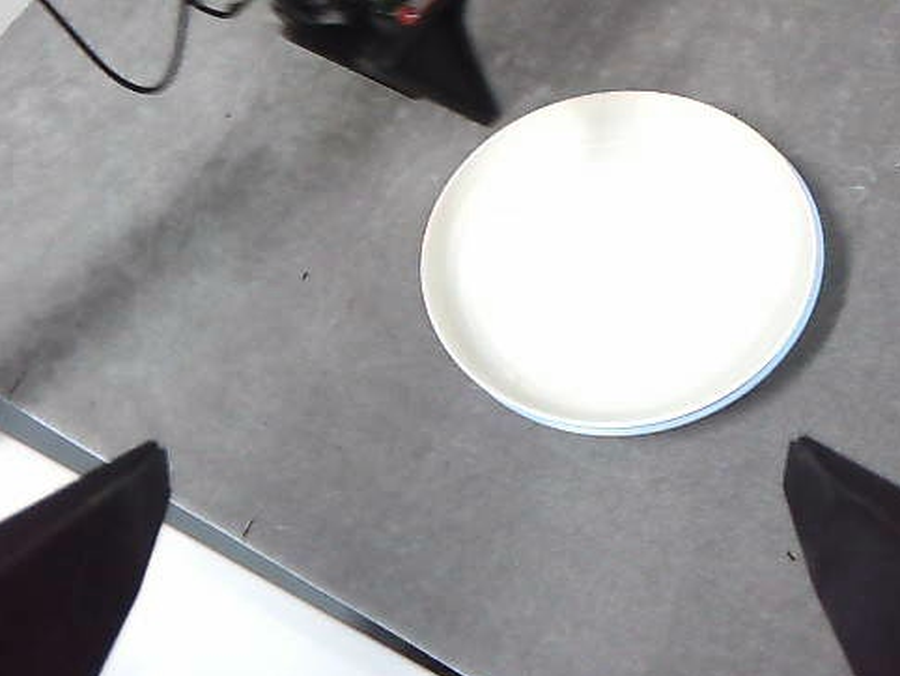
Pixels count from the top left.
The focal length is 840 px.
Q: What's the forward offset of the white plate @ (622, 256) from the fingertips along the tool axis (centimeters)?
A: 32.7
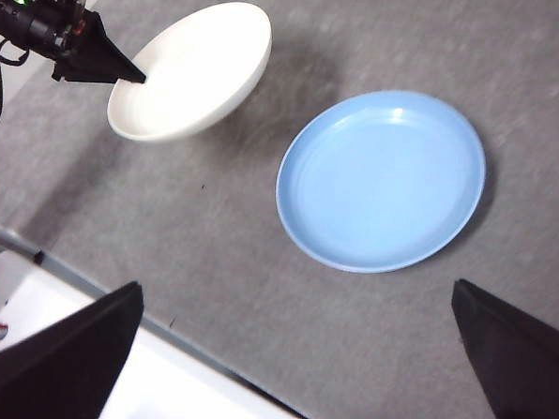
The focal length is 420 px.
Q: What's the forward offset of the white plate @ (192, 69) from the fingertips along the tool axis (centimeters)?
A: 39.3
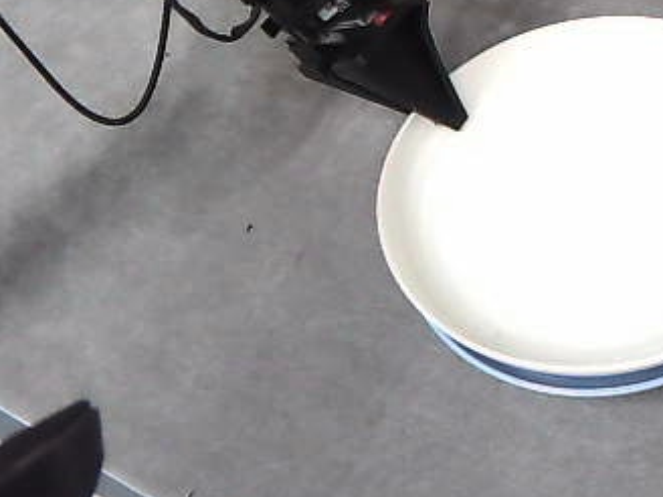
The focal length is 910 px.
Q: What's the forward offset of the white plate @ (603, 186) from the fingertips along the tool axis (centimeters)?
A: 32.2
